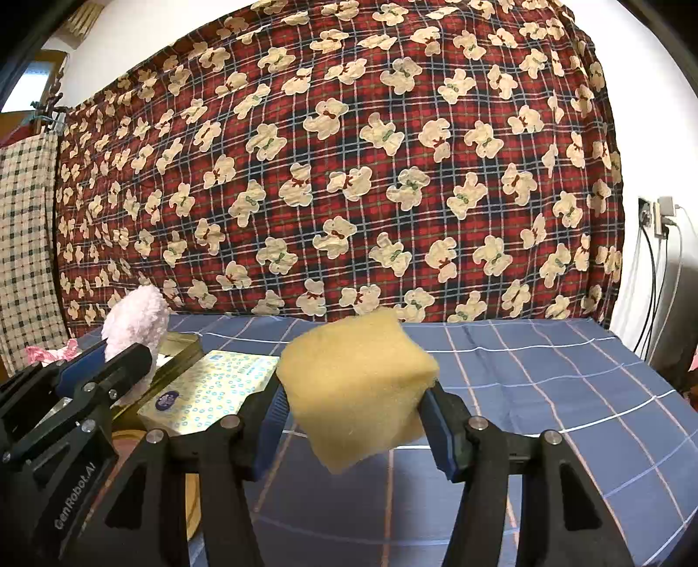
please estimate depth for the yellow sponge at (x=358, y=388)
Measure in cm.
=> 8.8 cm
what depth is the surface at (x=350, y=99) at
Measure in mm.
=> 348 mm
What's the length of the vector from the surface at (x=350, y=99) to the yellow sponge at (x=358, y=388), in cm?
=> 44.2 cm
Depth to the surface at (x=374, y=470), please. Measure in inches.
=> 7.1 in
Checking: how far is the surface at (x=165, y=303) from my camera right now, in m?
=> 0.139 m
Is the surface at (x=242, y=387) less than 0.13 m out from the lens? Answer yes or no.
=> No
